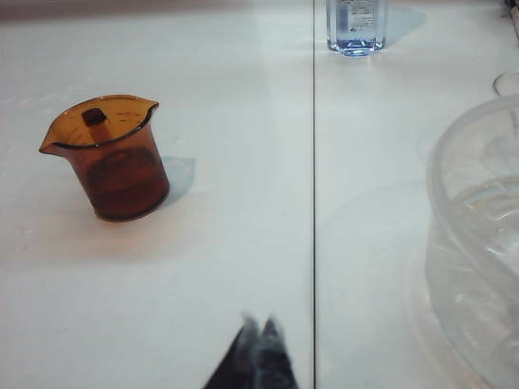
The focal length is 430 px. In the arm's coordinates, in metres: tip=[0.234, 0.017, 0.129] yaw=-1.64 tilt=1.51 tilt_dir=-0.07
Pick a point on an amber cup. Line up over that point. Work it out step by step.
Amber cup: pixel (112, 157)
Where the gripper would land: below the image
Gap right in the image ≈ -0.106 m
Gap up in the image ≈ 0.148 m
Image right, in the arm's axes = (cos(yaw), sin(yaw)) = (cos(-1.64), sin(-1.64)) = (-0.069, -0.998)
Image up, in the arm's axes = (-sin(yaw), cos(yaw)) = (0.998, -0.069)
Move = gap right × image right + gap up × image up = -0.106 × (-0.069, -0.998) + 0.148 × (0.998, -0.069) = (0.155, 0.096) m
Goal = tip + move = (0.234, 0.017) + (0.155, 0.096) = (0.389, 0.113) m
Length of the move = √(0.155² + 0.096²) = 0.182 m
Already lined up (within 0.02 m)? 0.182 ≥ 0.02, so no
